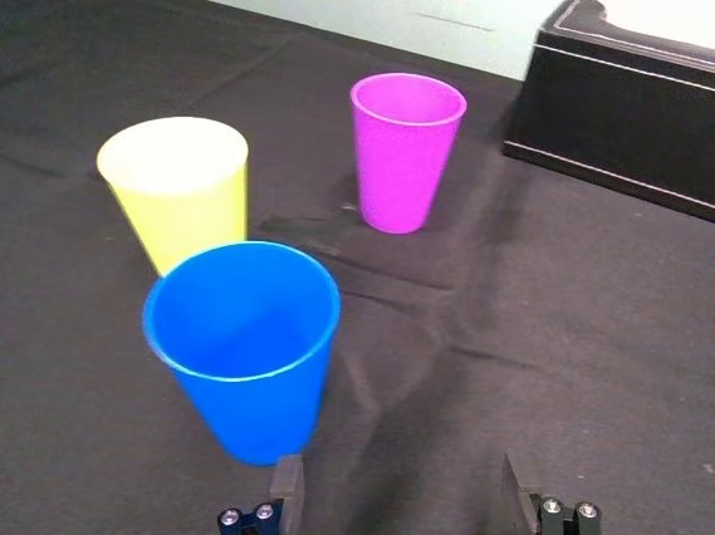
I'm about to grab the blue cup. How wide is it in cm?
6.1 cm
